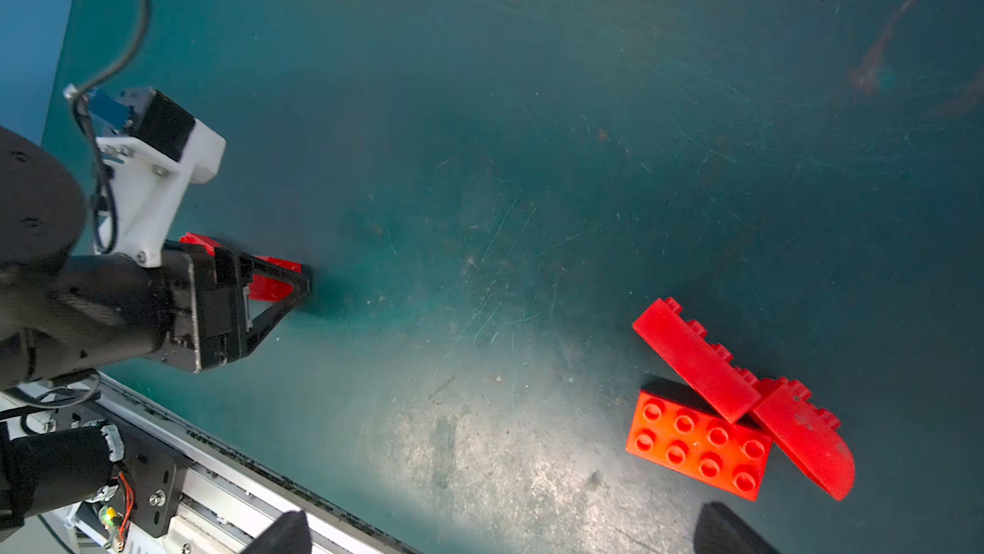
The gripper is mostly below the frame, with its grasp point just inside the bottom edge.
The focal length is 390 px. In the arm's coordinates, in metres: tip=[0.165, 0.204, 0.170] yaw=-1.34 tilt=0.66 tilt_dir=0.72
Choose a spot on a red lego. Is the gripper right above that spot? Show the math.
Red lego: pixel (716, 451)
Where the gripper would land: (569, 424)
Offset right in the image: about 0.077 m
Offset up in the image: about -0.006 m
Image right, in the arm's axes = (cos(yaw), sin(yaw)) = (cos(-1.34), sin(-1.34)) = (0.229, -0.973)
Image up, in the arm's axes = (-sin(yaw), cos(yaw)) = (0.973, 0.229)
Move = offset right * image right + offset up * image up = 0.077 * (0.229, -0.973) + (-0.006) * (0.973, 0.229) = (0.012, -0.076) m
Target = tip + move = (0.165, 0.204) + (0.012, -0.076) = (0.177, 0.128) m
Distance to move = sqrt(0.012^2 + (-0.076)^2) = 0.077 m
Lined up (within 0.02 m)? 0.077 >= 0.02, so no
